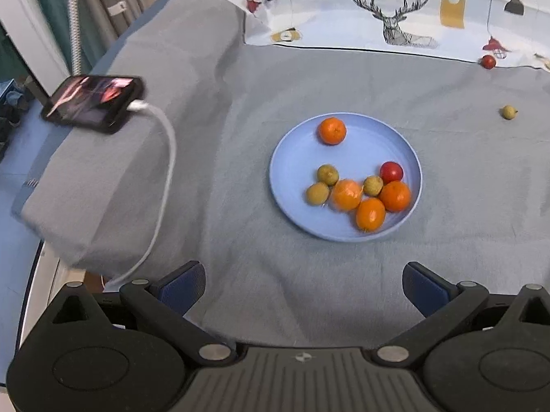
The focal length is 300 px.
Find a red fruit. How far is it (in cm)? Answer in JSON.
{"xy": [390, 171], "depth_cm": 37.8}
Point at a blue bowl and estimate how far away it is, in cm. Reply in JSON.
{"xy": [370, 143], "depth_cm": 42.0}
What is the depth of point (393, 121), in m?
0.453
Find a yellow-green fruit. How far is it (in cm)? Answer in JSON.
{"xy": [318, 191], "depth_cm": 36.9}
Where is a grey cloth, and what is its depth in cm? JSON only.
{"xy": [535, 197], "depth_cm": 36.2}
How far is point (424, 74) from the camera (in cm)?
50.5
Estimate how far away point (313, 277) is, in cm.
33.7
